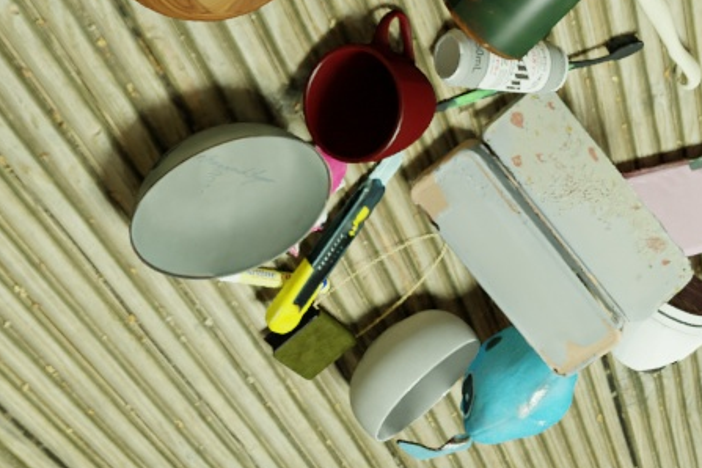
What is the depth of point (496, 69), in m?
1.102
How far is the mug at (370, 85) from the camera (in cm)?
107.0
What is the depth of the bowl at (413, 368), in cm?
133.4
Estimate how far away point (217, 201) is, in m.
1.036
